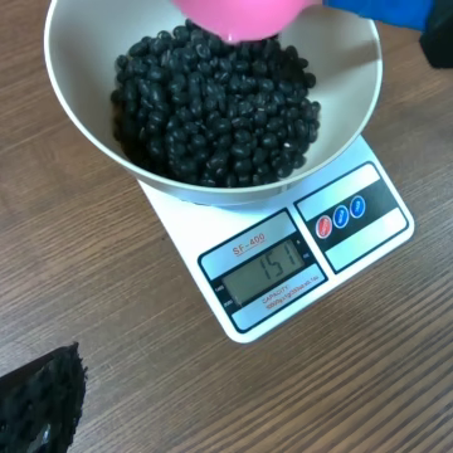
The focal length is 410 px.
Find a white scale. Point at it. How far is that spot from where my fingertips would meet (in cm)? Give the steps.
Where the fingertips would meet: at (279, 372), depth ≈ 9.5 cm
White scale: at (272, 251), depth ≈ 26.6 cm
Forward = object depth - fingertip depth = 26.6 - 9.5 = 17.1 cm
Right of the fingertips ≈ -0.6 cm
Down from the fingertips ≈ -1.8 cm
Straight-line distance = sqrt(forward^2 + right^2 + down^2) = sqrt(17.1^2 + (-0.6)^2 + (-1.8)^2) = 17.2 cm
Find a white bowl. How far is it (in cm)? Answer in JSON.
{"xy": [93, 29], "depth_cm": 22.7}
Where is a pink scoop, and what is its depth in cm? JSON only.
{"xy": [240, 19], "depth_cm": 18.8}
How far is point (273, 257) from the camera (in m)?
0.266
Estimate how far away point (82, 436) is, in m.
0.236
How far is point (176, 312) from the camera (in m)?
0.263
